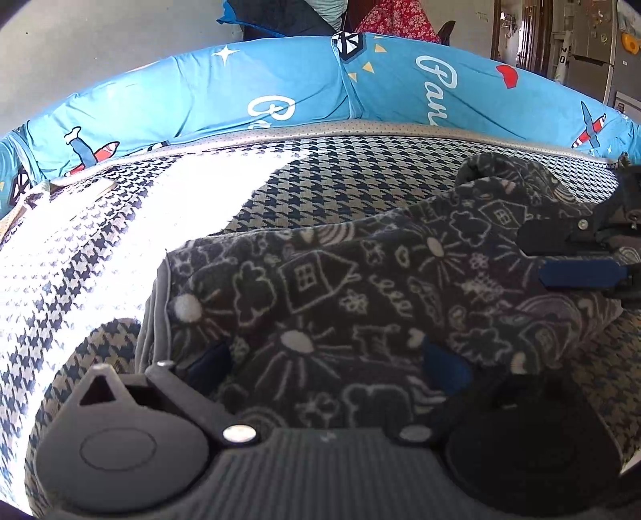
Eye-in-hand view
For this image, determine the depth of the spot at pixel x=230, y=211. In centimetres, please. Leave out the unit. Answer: 29.0
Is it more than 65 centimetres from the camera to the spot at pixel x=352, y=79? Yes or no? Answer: No
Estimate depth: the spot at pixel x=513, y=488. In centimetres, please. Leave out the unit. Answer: 3.6
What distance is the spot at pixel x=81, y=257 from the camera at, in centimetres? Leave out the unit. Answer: 23.9
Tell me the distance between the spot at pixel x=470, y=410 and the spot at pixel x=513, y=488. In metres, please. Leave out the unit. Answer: 0.030
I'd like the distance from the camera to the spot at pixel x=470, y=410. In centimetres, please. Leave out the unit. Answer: 6.6
